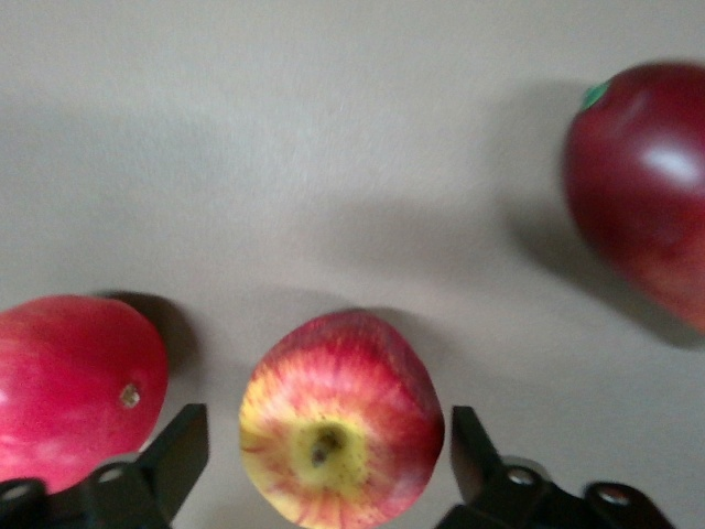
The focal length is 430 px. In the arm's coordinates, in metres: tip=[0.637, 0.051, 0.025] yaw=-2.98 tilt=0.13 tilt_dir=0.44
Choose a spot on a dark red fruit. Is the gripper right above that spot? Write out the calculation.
Dark red fruit: at (650, 187)
Spot straight below the gripper: (329, 430)
Offset right in the picture: about 0.099 m
Offset up in the picture: about 0.089 m
Picture right, in the arm's axes = (cos(yaw), sin(yaw)) = (cos(-2.98), sin(-2.98)) = (-0.987, -0.161)
Picture up, in the arm's axes = (-sin(yaw), cos(yaw)) = (0.161, -0.987)
Move = offset right * picture right + offset up * picture up = 0.099 * (-0.987, -0.161) + 0.089 * (0.161, -0.987) = (-0.083, -0.104) m
Target = tip + move = (0.637, 0.051) + (-0.083, -0.104) = (0.554, -0.053) m
Length of the move = sqrt((-0.083)^2 + (-0.104)^2) = 0.133 m
Lined up (within 0.02 m)? 0.133 >= 0.02, so no
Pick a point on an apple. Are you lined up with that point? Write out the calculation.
Apple: at (343, 431)
Spot straight below the gripper: (329, 430)
Offset right in the picture: about 0.011 m
Offset up in the picture: about 0.017 m
Picture right, in the arm's axes = (cos(yaw), sin(yaw)) = (cos(-2.98), sin(-2.98)) = (-0.987, -0.161)
Picture up, in the arm's axes = (-sin(yaw), cos(yaw)) = (0.161, -0.987)
Move = offset right * picture right + offset up * picture up = 0.011 * (-0.987, -0.161) + 0.017 * (0.161, -0.987) = (-0.008, -0.019) m
Target = tip + move = (0.637, 0.051) + (-0.008, -0.019) = (0.629, 0.032) m
Length of the move = sqrt((-0.008)^2 + (-0.019)^2) = 0.021 m
Lined up (within 0.02 m)? 0.021 >= 0.02, so no
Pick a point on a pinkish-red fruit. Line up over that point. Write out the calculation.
Pinkish-red fruit: at (72, 386)
Spot straight below the gripper: (329, 430)
Offset right in the picture: about -0.082 m
Offset up in the picture: about 0.027 m
Picture right, in the arm's axes = (cos(yaw), sin(yaw)) = (cos(-2.98), sin(-2.98)) = (-0.987, -0.161)
Picture up, in the arm's axes = (-sin(yaw), cos(yaw)) = (0.161, -0.987)
Move = offset right * picture right + offset up * picture up = -0.082 * (-0.987, -0.161) + 0.027 * (0.161, -0.987) = (0.085, -0.013) m
Target = tip + move = (0.637, 0.051) + (0.085, -0.013) = (0.722, 0.038) m
Length of the move = sqrt(0.085^2 + (-0.013)^2) = 0.086 m
Lined up to begin with (within 0.02 m)? 0.086 >= 0.02, so no
